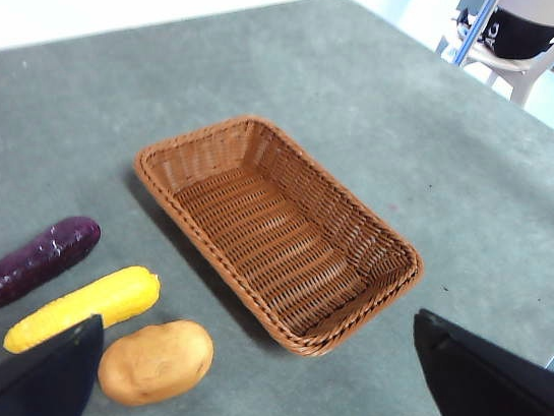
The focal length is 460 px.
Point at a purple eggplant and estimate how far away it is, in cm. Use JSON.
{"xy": [22, 271], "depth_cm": 42.1}
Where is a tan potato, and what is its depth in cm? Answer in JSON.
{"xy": [154, 362], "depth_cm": 36.2}
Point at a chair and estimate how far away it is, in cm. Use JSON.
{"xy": [528, 82], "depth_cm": 189.6}
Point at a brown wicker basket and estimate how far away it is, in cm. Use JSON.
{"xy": [279, 234], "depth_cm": 54.6}
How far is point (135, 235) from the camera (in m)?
0.509
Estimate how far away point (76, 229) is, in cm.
45.5
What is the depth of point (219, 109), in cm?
68.8
